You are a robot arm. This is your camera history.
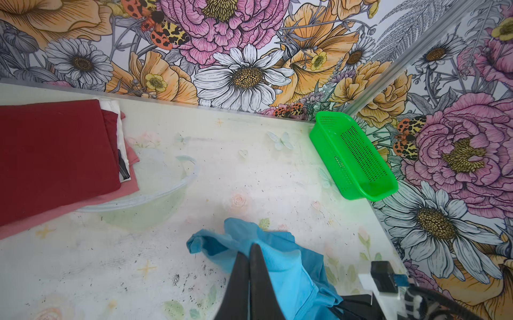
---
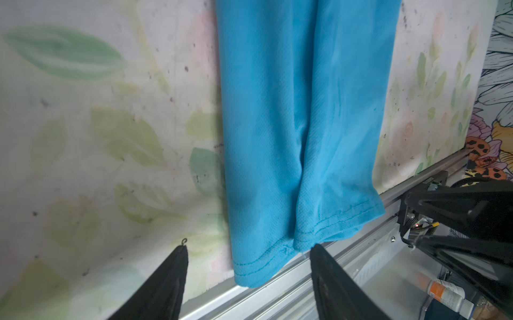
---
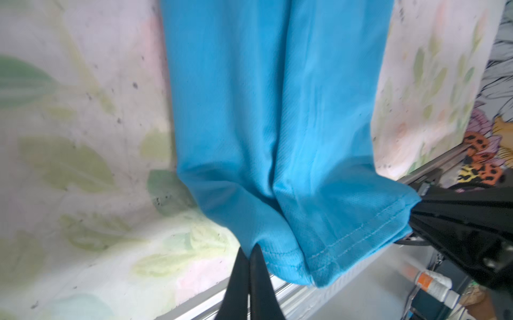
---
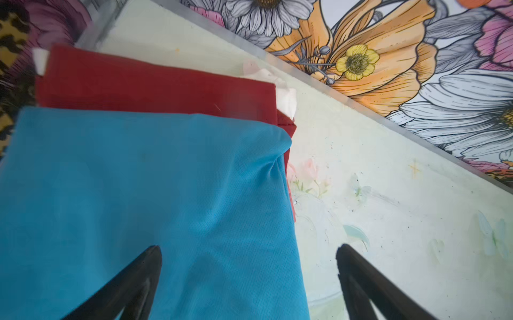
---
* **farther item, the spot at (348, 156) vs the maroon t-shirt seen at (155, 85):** spot at (348, 156)
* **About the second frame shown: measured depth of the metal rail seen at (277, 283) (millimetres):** 179
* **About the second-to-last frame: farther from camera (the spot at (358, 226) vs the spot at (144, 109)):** spot at (358, 226)
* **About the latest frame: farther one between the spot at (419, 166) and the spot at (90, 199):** spot at (419, 166)
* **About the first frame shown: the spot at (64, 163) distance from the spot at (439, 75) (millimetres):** 1071
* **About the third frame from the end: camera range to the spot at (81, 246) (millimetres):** 92
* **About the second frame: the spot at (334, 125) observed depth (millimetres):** 147
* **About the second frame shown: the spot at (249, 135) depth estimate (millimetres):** 118
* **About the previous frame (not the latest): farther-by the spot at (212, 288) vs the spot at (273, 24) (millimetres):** 43
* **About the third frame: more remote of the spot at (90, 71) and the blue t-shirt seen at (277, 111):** blue t-shirt seen at (277, 111)
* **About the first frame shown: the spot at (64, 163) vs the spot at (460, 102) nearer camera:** spot at (64, 163)
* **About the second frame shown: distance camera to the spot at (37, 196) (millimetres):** 81
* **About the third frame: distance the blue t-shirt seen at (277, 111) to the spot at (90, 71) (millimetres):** 98
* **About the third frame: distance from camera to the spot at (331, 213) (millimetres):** 137
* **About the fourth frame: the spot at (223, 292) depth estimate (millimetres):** 128
